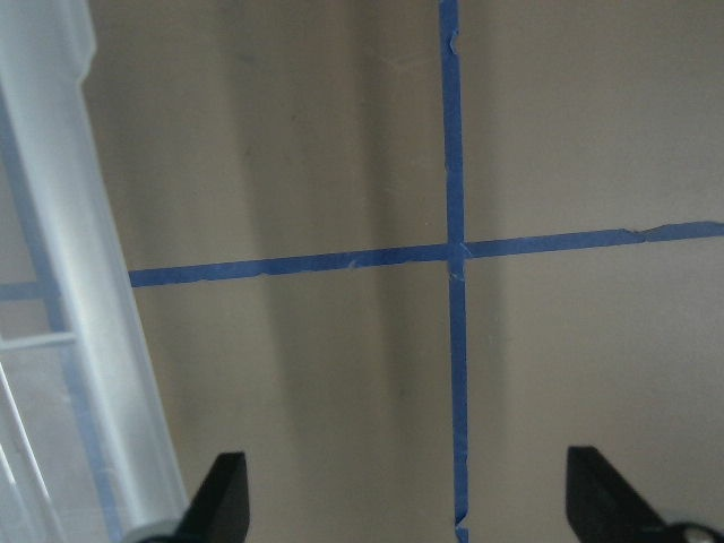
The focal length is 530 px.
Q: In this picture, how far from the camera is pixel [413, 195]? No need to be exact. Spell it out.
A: three hundred two millimetres
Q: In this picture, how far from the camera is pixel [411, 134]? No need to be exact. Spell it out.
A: two hundred ninety-two millimetres
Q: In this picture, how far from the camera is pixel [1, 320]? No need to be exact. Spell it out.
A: three hundred nine millimetres
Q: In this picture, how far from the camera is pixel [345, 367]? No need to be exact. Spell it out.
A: three hundred thirty-two millimetres
